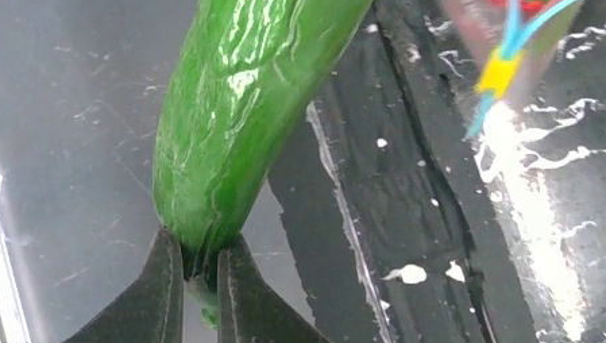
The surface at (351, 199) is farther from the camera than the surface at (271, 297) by 0.330 m.
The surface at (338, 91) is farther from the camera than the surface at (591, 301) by 0.064 m.
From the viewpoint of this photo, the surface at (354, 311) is 0.436 m away.
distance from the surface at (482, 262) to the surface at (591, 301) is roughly 0.061 m
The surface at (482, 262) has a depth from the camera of 0.392 m.
